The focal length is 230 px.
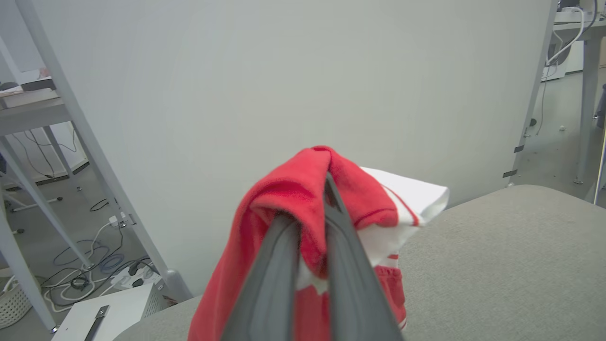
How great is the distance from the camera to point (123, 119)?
0.49 metres

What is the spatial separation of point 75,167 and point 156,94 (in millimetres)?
2744

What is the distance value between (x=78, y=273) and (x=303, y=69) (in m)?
1.39

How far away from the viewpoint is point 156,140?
0.52 m

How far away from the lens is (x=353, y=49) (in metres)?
0.52

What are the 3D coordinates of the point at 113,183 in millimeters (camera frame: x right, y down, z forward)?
(-449, 47, 537)

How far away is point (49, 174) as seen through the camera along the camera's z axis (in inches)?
85.00

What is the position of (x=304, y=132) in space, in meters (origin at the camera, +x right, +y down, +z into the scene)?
(0.006, -0.076, 0.579)

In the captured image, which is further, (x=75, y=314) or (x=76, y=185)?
(x=76, y=185)

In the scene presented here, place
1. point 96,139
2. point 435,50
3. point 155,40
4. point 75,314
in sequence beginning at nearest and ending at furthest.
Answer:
1. point 155,40
2. point 96,139
3. point 435,50
4. point 75,314

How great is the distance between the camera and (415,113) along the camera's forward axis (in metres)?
0.62

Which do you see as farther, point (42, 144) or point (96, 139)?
point (42, 144)

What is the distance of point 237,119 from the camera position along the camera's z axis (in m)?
0.53

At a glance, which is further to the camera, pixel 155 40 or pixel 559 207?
pixel 559 207

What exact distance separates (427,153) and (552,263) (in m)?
0.37

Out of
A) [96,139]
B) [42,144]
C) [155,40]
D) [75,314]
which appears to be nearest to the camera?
[155,40]

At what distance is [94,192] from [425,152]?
2446 millimetres

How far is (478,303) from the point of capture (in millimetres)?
344

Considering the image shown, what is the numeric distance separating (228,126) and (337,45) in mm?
305

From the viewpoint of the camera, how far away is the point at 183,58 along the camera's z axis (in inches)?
18.12

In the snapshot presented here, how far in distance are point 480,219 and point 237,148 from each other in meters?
0.59

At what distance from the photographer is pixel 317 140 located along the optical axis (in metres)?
0.59

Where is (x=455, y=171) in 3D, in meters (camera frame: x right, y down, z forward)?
(0.495, 0.027, 0.736)
